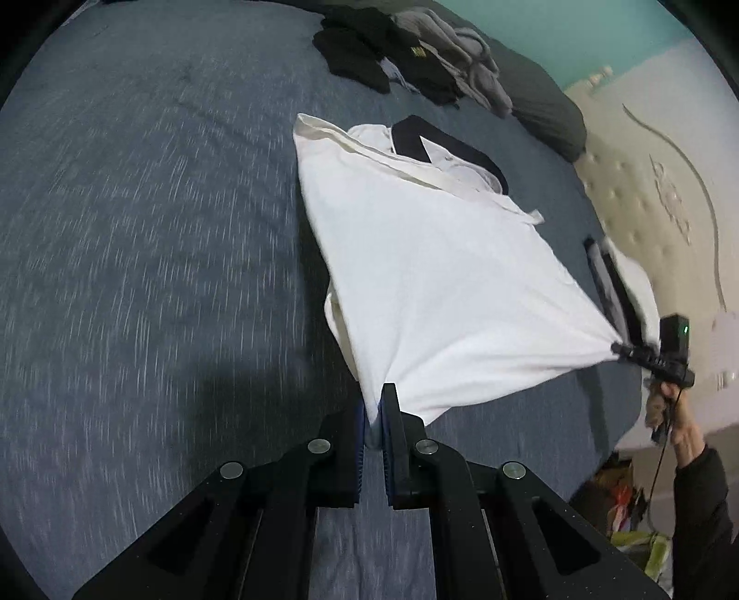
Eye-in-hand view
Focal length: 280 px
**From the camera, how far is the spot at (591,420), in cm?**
42.8 centimeters.

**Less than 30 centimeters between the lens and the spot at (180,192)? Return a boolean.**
True

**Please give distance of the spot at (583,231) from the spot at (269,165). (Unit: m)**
0.939 meters.

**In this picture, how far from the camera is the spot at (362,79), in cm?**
34.5 centimeters.

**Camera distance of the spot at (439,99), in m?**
0.474 meters.

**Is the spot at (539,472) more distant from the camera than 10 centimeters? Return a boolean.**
True

